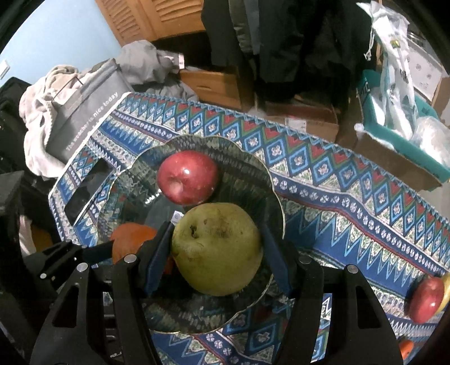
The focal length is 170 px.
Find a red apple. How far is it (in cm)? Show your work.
Position in the image: (188, 175)
Endpoints: (160, 165), (213, 189)
Span in the image = sqrt((213 - 160)^2 + (189 - 165)^2) = 58 px
Real span: about 7.1 cm
Distance = focal length * real span / span in the image = 170 * 7.1 / 58 = 20.8 cm
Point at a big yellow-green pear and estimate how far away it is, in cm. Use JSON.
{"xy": [216, 240], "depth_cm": 9.4}
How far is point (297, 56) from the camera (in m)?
0.316
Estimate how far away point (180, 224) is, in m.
0.107
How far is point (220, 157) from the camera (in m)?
0.228
